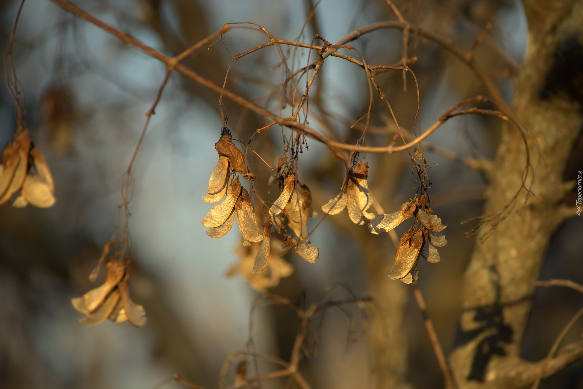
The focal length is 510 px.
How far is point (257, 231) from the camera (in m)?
0.25
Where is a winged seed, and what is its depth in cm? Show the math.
Pixel: (246, 218)
Edge pixels: (241, 187), (253, 242)
Size in the image = √((253 - 241)² + (242 - 187)²) = 56 px
Actual size ≈ 2.8 cm
Depth = focal length · actual size / size in the image = 510 · 2.8 / 56 = 25.5 cm
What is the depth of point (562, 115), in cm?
36.1
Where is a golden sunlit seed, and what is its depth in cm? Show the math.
Pixel: (283, 195)
Edge pixels: (274, 214), (294, 175)
Size in the image = √((294 - 274)² + (214 - 175)²) = 44 px
Actual size ≈ 2.1 cm
Depth = focal length · actual size / size in the image = 510 · 2.1 / 44 = 24.3 cm
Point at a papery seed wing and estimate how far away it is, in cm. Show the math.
Pixel: (21, 164)
Edge pixels: (1, 203), (27, 130)
Size in the image = √((27 - 1)² + (203 - 130)²) = 77 px
Actual size ≈ 4.1 cm
Depth = focal length · actual size / size in the image = 510 · 4.1 / 77 = 27.2 cm
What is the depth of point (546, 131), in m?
0.36
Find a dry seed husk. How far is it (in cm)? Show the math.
Pixel: (358, 195)
Edge pixels: (358, 161), (359, 225)
Size in the image = √((359 - 358)² + (225 - 161)²) = 64 px
Actual size ≈ 3.1 cm
Depth = focal length · actual size / size in the image = 510 · 3.1 / 64 = 24.7 cm
